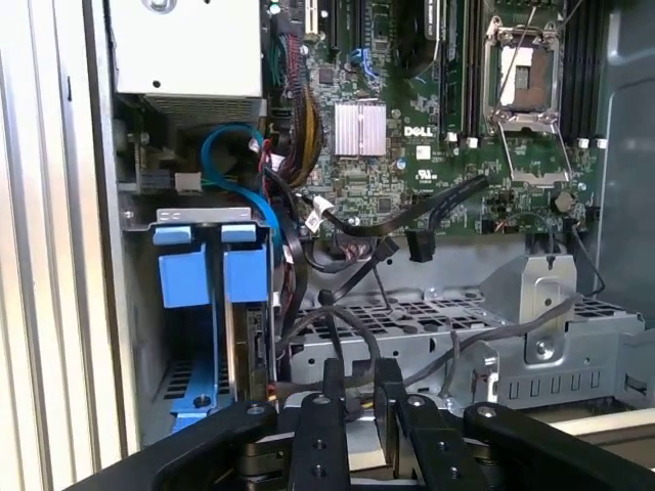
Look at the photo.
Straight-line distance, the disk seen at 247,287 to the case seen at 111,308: 62 millimetres.
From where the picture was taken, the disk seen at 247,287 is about 205 millimetres away.
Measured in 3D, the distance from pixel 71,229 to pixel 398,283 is 286 millimetres.
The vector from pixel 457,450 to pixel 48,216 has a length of 354 millimetres.
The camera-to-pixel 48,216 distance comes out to 322 millimetres.
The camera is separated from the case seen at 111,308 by 183 millimetres.
